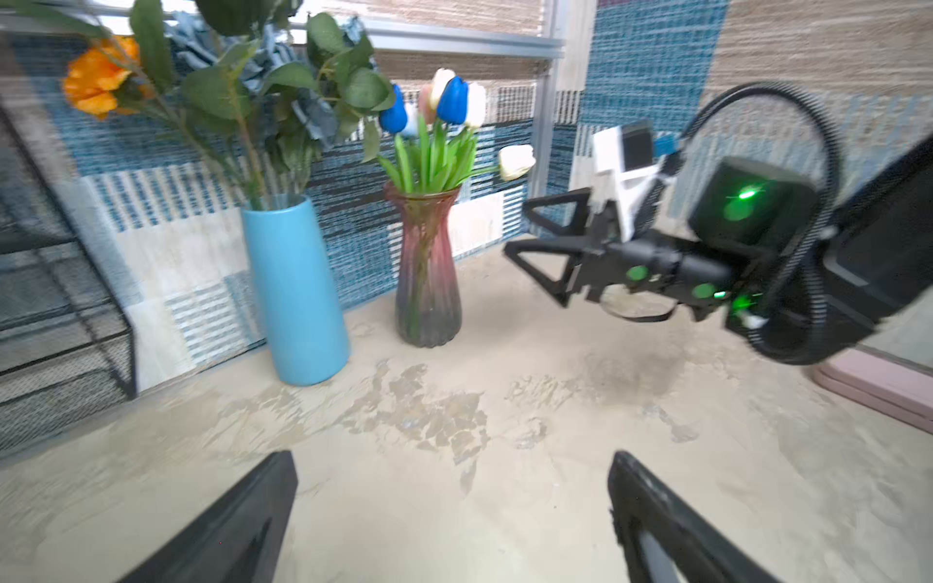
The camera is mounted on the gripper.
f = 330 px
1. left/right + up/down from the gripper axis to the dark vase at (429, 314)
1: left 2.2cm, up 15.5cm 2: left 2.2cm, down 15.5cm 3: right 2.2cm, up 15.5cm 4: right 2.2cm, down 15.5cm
2
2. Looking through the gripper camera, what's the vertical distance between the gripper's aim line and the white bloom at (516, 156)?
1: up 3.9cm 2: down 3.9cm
1
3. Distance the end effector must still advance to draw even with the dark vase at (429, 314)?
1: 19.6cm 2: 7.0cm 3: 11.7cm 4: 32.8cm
4
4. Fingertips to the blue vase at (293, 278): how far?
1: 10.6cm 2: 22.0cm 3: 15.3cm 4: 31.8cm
4
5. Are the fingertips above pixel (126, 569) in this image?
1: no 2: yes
2
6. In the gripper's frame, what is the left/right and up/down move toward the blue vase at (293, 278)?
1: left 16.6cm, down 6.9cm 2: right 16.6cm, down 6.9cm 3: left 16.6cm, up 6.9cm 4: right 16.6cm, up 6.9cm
1
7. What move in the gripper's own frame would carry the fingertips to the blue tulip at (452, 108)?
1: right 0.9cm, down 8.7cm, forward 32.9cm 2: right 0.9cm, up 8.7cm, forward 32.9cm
2
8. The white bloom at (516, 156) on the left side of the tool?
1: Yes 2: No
2
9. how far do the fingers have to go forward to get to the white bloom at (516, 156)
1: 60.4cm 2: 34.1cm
2
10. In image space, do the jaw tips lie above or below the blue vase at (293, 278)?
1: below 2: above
1
